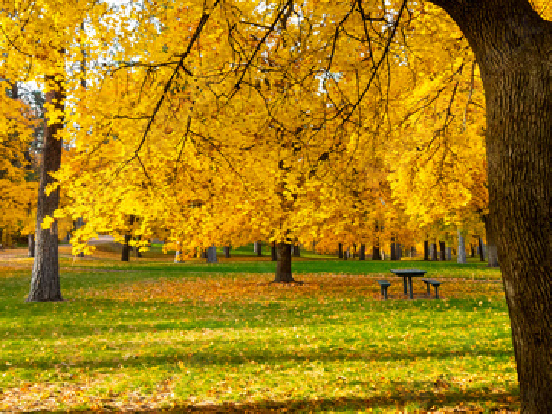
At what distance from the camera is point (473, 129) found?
1047 centimetres

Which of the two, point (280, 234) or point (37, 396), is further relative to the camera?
point (280, 234)

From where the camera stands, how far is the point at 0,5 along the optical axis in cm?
478

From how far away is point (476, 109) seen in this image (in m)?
7.17

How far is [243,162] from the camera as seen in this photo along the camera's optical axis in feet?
38.1

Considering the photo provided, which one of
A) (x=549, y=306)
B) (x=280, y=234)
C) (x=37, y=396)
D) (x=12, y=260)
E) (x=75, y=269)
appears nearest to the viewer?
(x=549, y=306)

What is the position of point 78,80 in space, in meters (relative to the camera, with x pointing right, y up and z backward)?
(-2.21, 1.45, -6.86)

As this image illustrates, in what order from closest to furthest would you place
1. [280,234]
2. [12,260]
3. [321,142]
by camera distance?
1. [321,142]
2. [280,234]
3. [12,260]

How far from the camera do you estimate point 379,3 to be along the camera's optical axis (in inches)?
245

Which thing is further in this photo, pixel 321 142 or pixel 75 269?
pixel 75 269

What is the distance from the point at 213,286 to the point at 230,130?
11.7m

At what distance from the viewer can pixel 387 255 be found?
2295 inches

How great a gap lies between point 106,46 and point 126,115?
95.9 inches

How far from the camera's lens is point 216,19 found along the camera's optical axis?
229 inches

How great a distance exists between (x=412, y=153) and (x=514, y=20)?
5210 mm

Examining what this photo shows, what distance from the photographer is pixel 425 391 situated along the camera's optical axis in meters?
6.39

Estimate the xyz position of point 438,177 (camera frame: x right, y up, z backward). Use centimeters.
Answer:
(171, 34, -657)

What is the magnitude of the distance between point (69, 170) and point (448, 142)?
5250mm

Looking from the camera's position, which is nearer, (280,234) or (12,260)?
(280,234)

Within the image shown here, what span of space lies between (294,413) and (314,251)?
53.0 meters

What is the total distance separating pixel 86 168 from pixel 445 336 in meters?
5.95

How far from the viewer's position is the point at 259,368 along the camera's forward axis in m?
7.74

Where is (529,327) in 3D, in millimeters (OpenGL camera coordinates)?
(1320, -607, -3302)
